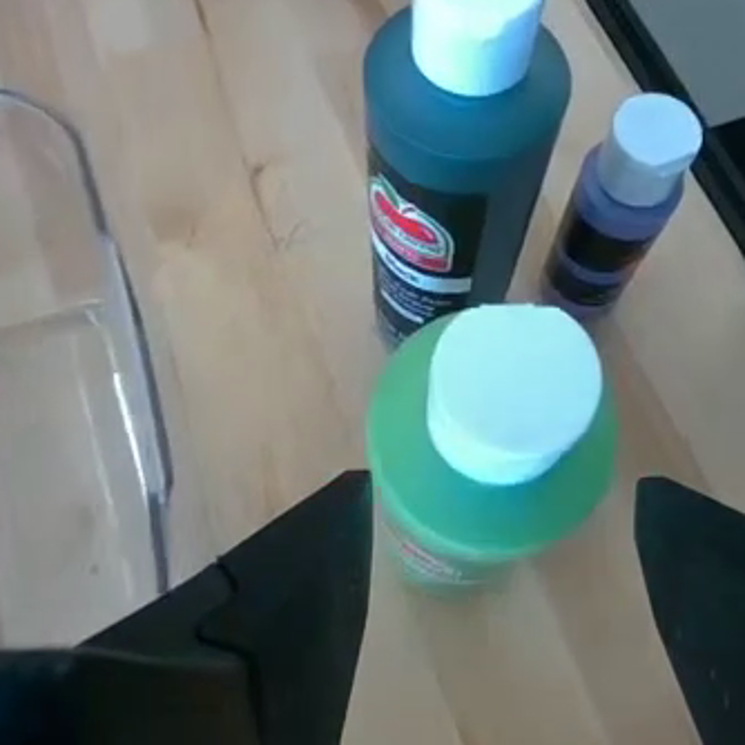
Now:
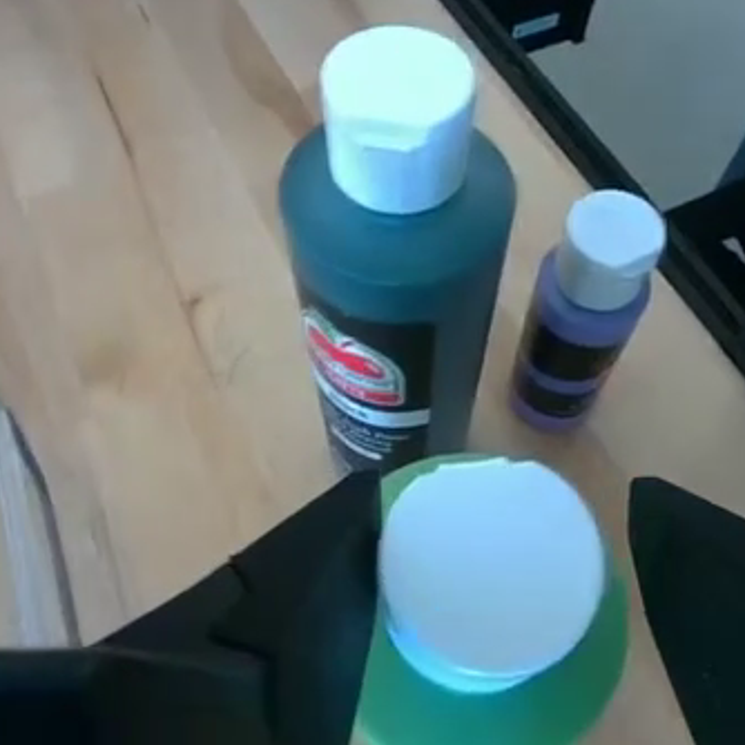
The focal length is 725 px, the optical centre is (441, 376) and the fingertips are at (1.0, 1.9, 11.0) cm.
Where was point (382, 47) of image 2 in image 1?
out of view
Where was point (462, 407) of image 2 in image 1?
[500, 283]
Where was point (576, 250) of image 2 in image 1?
[618, 147]
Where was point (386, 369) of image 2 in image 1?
[440, 235]
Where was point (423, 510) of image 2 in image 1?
[463, 343]
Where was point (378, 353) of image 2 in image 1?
[433, 220]
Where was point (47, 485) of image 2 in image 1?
[142, 317]
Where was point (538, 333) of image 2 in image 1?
[575, 224]
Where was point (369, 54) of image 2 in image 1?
out of view
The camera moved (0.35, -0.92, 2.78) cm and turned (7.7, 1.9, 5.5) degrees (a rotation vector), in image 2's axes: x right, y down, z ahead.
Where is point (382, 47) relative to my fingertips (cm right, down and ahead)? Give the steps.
Same point in image 1: out of view, so can't triangulate
Depth by eye ≈ 12.7 cm
Right of the camera = (x − centre x) × depth ÷ focal length = (382 − 441) × 12.7 ÷ 725 = -1.0 cm
Down from the camera = (y − centre y) × depth ÷ focal length = (47 − 376) × 12.7 ÷ 725 = -5.8 cm
Offset = (right, down, depth) − fingertips = (-1.0, -5.8, 12.7) − (1.0, 1.9, 11.0) = (-2.0, -7.7, 1.7) cm
Between the fingers? no
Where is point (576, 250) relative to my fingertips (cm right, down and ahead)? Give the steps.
Same point in image 1: (618, 147)
Lens distortion: small, but there's too little parallax to triangulate reliably
Depth by eye ≈ 19.2 cm
Right of the camera = (x − centre x) × depth ÷ focal length = (576 − 441) × 19.2 ÷ 725 = 3.6 cm
Down from the camera = (y − centre y) × depth ÷ focal length = (250 − 376) × 19.2 ÷ 725 = -3.3 cm
Offset = (right, down, depth) − fingertips = (3.6, -3.3, 19.2) − (1.0, 1.9, 11.0) = (2.6, -5.2, 8.2) cm
Between the fingers? no
